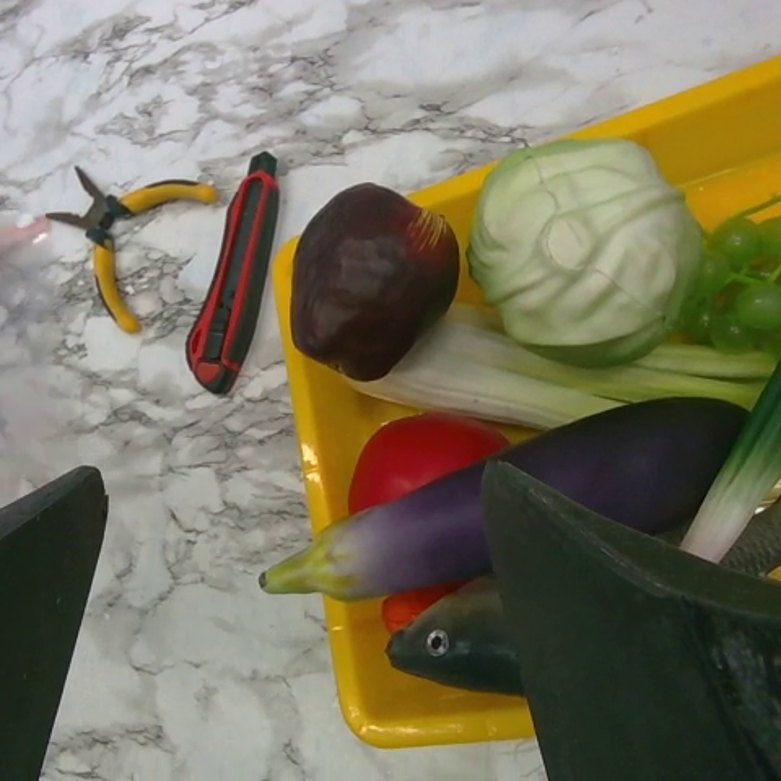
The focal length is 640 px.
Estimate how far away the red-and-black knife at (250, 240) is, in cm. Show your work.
Real span ~ 15.4 cm
Edges: (204, 386), (276, 161)
Span in the image = sqrt((276 - 204)**2 + (386 - 161)**2) = 236 px
Distance = focal length * real span / span in the image = 640 * 15.4 / 236 = 41.8 cm
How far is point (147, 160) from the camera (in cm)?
47.9
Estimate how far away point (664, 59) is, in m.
0.341
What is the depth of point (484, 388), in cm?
30.3
